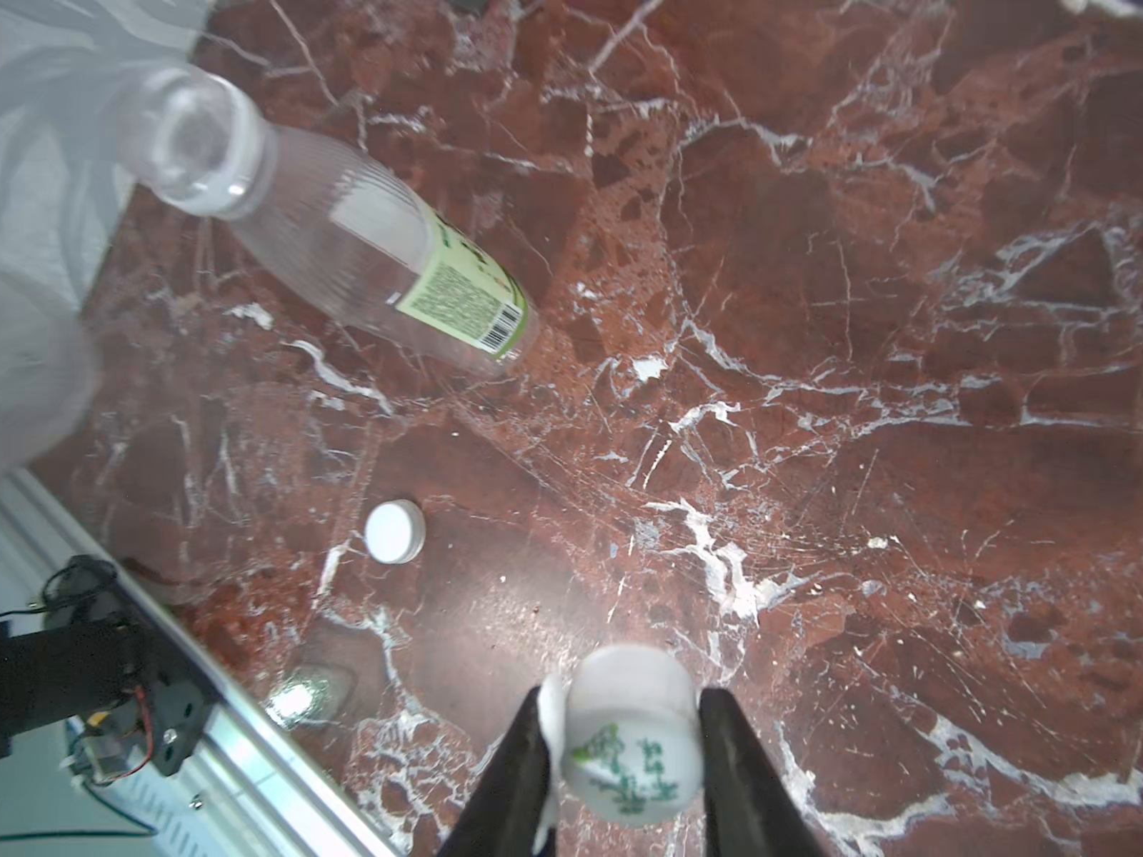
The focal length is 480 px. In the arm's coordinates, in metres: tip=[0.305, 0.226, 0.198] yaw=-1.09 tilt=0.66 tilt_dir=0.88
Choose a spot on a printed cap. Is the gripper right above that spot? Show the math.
Printed cap: at (627, 750)
Going straight down, the gripper lands at: (629, 706)
Gap right in the picture ~ 0.004 m
Gap up in the picture ~ -0.001 m
Picture right, in the arm's axes = (cos(yaw), sin(yaw)) = (cos(-1.09), sin(-1.09)) = (0.462, -0.887)
Picture up, in the arm's axes = (-sin(yaw), cos(yaw)) = (0.887, 0.462)
Move = gap right * picture right + gap up * picture up = 0.004 * (0.462, -0.887) + (-0.001) * (0.887, 0.462) = (0.001, -0.004) m
Target = tip + move = (0.305, 0.226) + (0.001, -0.004) = (0.306, 0.222) m
Length of the move = sqrt(0.001**2 + (-0.004)**2) = 0.004 m
Lined up (within 0.02 m)? 0.004 < 0.02, so yes
